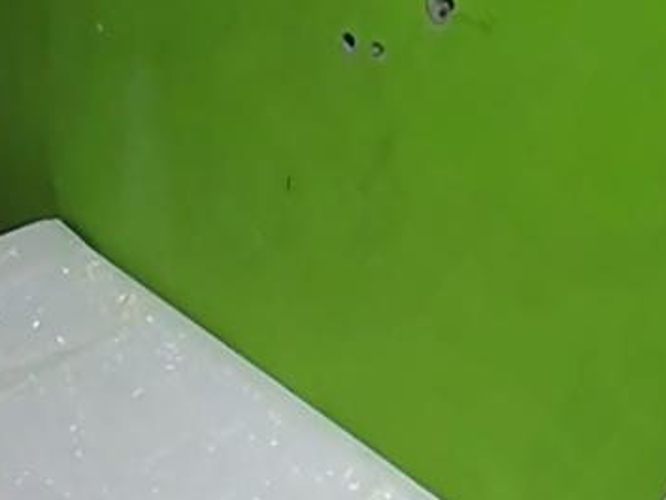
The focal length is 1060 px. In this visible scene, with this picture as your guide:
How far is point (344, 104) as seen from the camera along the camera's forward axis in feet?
2.31

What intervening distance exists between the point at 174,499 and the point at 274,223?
21.7cm

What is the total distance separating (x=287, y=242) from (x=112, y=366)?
0.557 ft

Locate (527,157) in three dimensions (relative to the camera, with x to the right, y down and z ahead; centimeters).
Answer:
(11.2, -5.4, 63.5)

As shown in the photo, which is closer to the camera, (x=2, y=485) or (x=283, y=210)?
(x=2, y=485)

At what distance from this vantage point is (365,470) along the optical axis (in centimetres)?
77.5

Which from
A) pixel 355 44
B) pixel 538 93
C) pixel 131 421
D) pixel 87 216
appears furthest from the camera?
pixel 87 216

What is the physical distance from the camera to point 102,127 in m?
0.91

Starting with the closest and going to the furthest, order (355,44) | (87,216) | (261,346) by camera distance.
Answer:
(355,44) → (261,346) → (87,216)

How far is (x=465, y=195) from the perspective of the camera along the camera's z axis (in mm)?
670

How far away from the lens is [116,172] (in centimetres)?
92.4

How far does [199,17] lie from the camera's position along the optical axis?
0.77 meters

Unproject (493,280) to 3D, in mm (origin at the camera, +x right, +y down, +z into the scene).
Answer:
(101, 19, 685)

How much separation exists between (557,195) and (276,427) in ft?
0.94

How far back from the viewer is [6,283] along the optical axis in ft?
2.85

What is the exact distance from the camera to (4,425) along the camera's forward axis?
2.461ft

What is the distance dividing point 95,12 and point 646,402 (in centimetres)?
51.6

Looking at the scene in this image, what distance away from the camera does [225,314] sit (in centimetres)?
87.6

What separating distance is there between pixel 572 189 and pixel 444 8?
5.07 inches

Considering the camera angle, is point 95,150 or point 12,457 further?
point 95,150

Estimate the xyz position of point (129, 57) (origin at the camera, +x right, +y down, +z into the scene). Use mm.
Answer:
(-165, -156, 853)

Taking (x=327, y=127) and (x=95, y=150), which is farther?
(x=95, y=150)

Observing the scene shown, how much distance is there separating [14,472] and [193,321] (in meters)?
0.23
